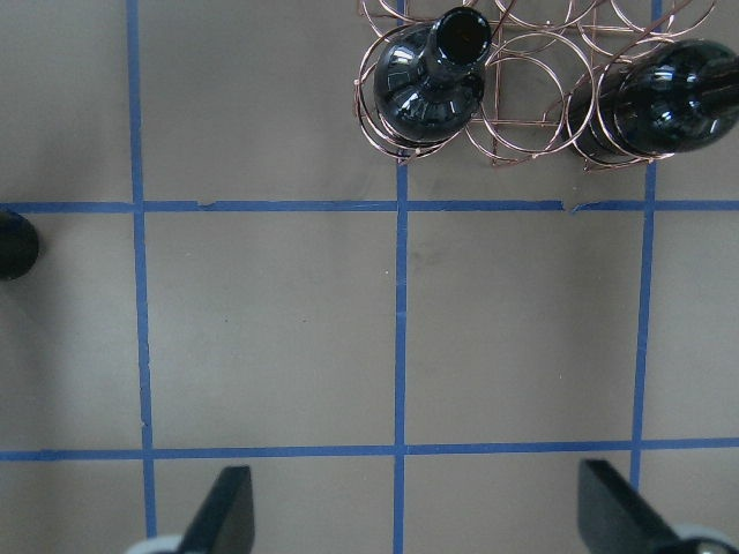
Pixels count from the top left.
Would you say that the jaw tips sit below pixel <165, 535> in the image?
no

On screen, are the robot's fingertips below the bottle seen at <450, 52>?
yes

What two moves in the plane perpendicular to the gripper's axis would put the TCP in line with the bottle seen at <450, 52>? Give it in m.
right by 0.024 meters, then up by 0.153 meters

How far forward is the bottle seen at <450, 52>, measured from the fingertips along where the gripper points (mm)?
approx. 98 millimeters

